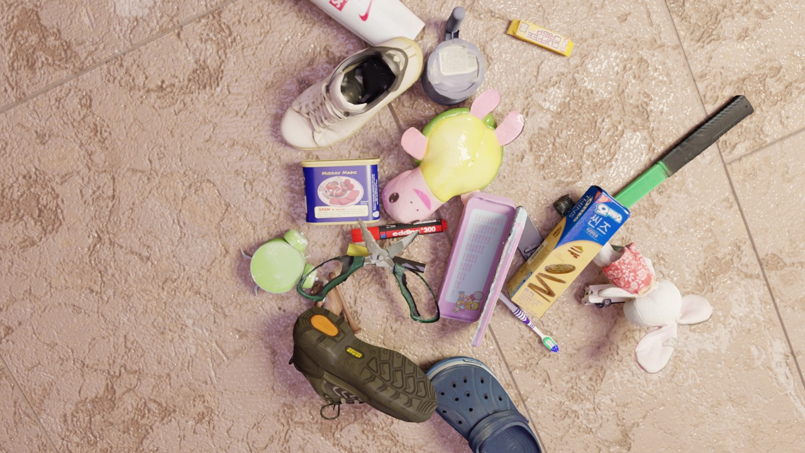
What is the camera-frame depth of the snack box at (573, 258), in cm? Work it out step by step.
Edges: (615, 199), (519, 306)
Actual size across the line of sight ≈ 21.1 cm
Size in pixels = √((615 - 519)² + (306 - 199)²) = 144 px
Focal length ≈ 580 px
Depth = focal length × actual size / size in pixels = 580 × 21.1 / 144 = 85.0 cm
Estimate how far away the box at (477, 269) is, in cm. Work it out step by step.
Edges: (519, 206), (472, 346)
Actual size across the line of sight ≈ 21.1 cm
Size in pixels = √((519 - 472)² + (346 - 206)²) = 148 px
Depth = focal length × actual size / size in pixels = 580 × 21.1 / 148 = 82.7 cm
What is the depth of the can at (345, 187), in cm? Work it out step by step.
Edges: (304, 190), (379, 190)
Actual size across the line of sight ≈ 11.0 cm
Size in pixels = 379 - 304 = 75 px
Depth = focal length × actual size / size in pixels = 580 × 11.0 / 75 = 85.1 cm
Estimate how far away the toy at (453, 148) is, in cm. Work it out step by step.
Edges: (381, 192), (524, 122)
Actual size across the line of sight ≈ 23.0 cm
Size in pixels = √((524 - 381)² + (192 - 122)²) = 159 px
Depth = focal length × actual size / size in pixels = 580 × 23.0 / 159 = 83.9 cm
